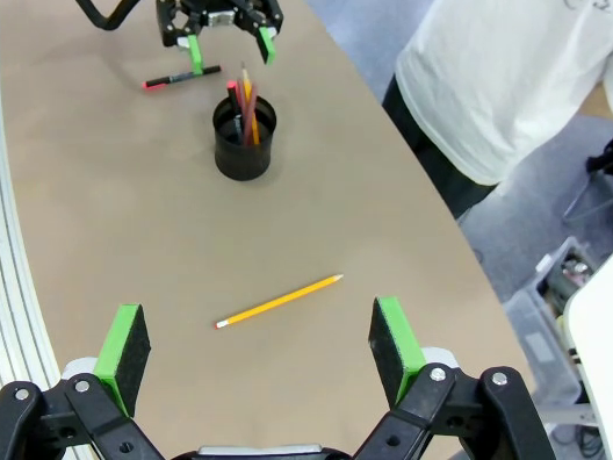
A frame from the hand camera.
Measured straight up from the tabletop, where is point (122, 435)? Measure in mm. 448
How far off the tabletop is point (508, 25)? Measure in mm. 191
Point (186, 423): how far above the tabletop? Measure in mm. 0
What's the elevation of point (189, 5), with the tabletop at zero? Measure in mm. 210
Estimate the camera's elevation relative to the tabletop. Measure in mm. 545
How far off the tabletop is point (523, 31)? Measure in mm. 202
